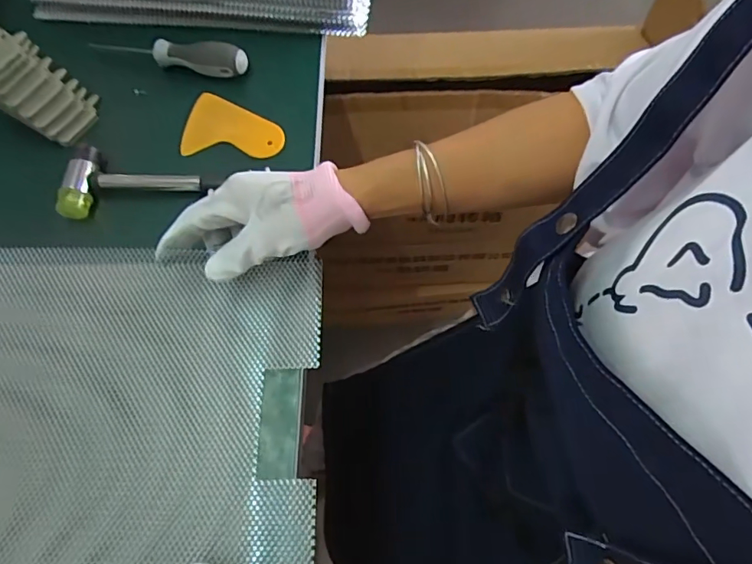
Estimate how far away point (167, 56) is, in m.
0.451
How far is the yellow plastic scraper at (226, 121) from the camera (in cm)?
44.8
